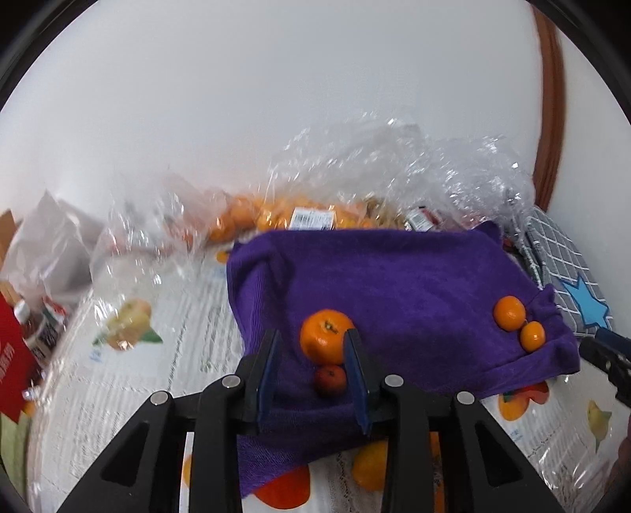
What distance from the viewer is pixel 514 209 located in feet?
0.934

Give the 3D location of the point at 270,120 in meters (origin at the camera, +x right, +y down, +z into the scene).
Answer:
(-0.066, -0.245, 0.329)

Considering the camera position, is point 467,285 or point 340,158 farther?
point 340,158

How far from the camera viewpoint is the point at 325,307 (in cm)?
22.7

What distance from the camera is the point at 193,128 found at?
31.2 centimetres

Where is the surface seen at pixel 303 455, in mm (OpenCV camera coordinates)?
(-5, 111, 117)

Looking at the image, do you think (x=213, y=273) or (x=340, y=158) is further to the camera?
(x=340, y=158)

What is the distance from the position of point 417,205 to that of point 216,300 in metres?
0.299

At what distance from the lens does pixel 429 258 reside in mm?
296

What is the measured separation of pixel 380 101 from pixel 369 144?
94 mm

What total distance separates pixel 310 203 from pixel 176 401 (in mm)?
308

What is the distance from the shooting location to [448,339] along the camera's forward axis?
196 mm

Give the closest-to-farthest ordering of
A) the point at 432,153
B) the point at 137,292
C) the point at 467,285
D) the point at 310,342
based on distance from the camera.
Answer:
the point at 310,342
the point at 137,292
the point at 467,285
the point at 432,153

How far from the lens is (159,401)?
0.200ft

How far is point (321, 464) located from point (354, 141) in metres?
0.397

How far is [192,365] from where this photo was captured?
0.171m

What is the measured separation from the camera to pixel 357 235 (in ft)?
0.929

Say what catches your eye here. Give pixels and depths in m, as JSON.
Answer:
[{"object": "purple towel", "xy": [394, 284], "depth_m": 0.256}, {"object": "small red fruit", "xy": [330, 379], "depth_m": 0.149}]
